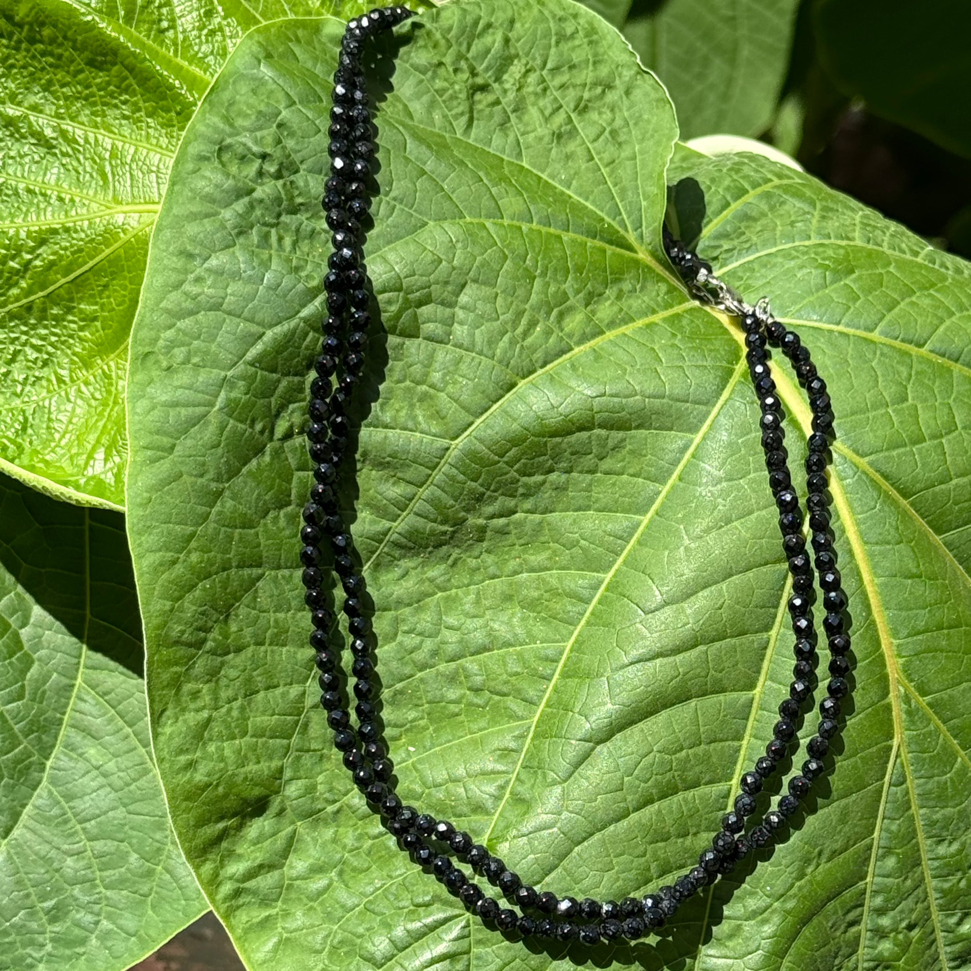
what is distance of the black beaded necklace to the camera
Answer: 13.1 inches.
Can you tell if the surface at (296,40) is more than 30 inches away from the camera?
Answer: No.
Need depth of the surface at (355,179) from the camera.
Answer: 12.9 inches.
